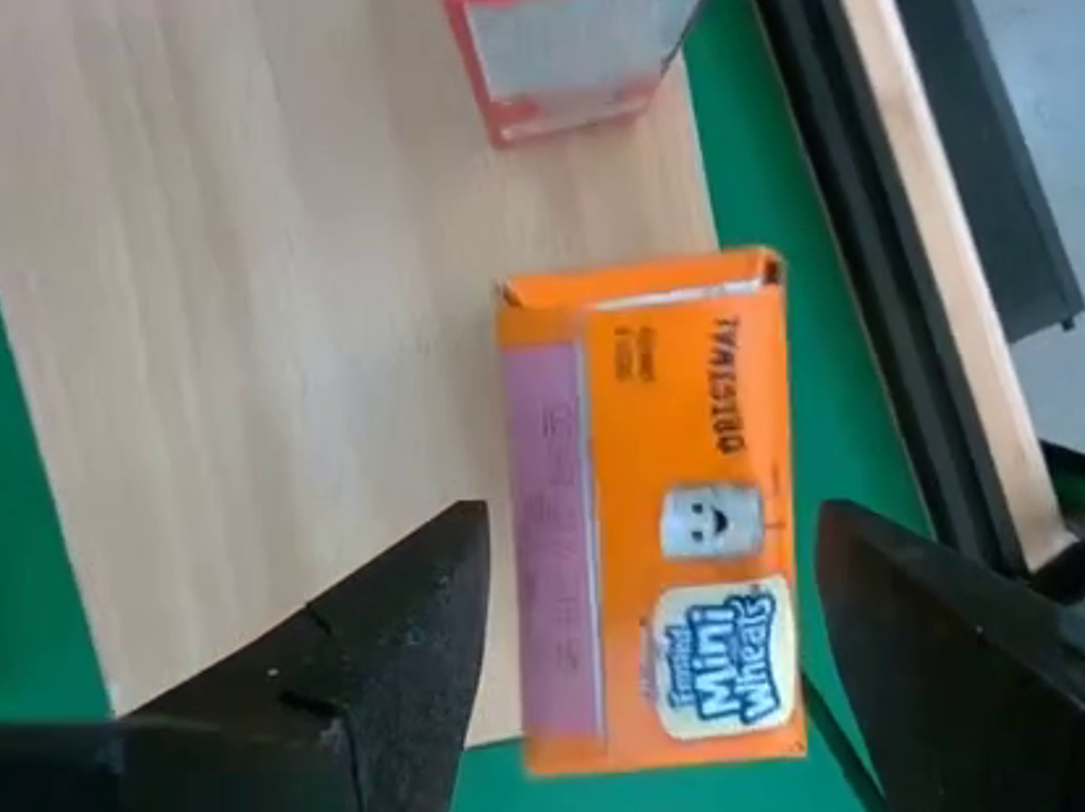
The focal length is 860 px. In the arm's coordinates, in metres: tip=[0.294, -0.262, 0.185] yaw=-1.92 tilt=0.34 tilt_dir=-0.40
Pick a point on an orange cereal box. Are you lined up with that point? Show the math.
Orange cereal box: pixel (653, 509)
Going straight down, the gripper lands at: (672, 541)
Offset right in the image ≈ -0.003 m
Offset up in the image ≈ 0.004 m
Image right, in the arm's axes = (cos(yaw), sin(yaw)) = (cos(-1.92), sin(-1.92)) = (-0.342, -0.940)
Image up, in the arm's axes = (-sin(yaw), cos(yaw)) = (0.940, -0.342)
Move = offset right × image right + offset up × image up = -0.003 × (-0.342, -0.940) + 0.004 × (0.940, -0.342) = (0.005, 0.001) m
Target = tip + move = (0.294, -0.262) + (0.005, 0.001) = (0.299, -0.261) m
Distance to move = √(0.005² + 0.001²) = 0.005 m
Lined up (within 0.02 m)? 0.005 < 0.02, so yes
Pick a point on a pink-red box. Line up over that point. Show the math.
Pink-red box: pixel (564, 30)
Going straight down, the gripper lands at: (672, 541)
Offset right in the image ≈ -0.015 m
Offset up in the image ≈ 0.076 m
Image right, in the arm's axes = (cos(yaw), sin(yaw)) = (cos(-1.92), sin(-1.92)) = (-0.342, -0.940)
Image up, in the arm's axes = (-sin(yaw), cos(yaw)) = (0.940, -0.342)
Move = offset right × image right + offset up × image up = -0.015 × (-0.342, -0.940) + 0.076 × (0.940, -0.342) = (0.077, -0.012) m
Target = tip + move = (0.294, -0.262) + (0.077, -0.012) = (0.371, -0.274) m
Distance to move = √(0.077² + (-0.012)²) = 0.078 m
Already lined up (within 0.02 m)? 0.078 ≥ 0.02, so no
